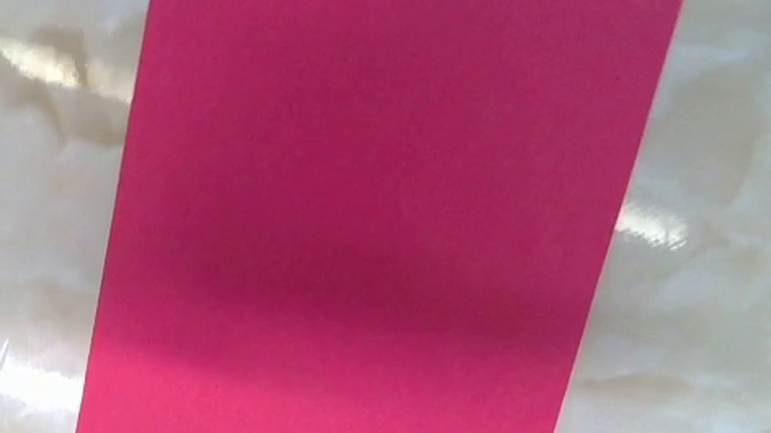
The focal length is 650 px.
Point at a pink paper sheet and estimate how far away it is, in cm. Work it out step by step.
Position in the image: (410, 25)
Endpoints: (124, 160), (606, 244)
Span in the image = sqrt((606 - 124)^2 + (244 - 160)^2) = 489 px
True span ≈ 9.5 cm
Depth = focal length * true span / span in the image = 650 * 9.5 / 489 = 12.6 cm
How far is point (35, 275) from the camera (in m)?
0.13
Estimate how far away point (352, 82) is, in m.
0.12
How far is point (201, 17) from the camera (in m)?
0.12
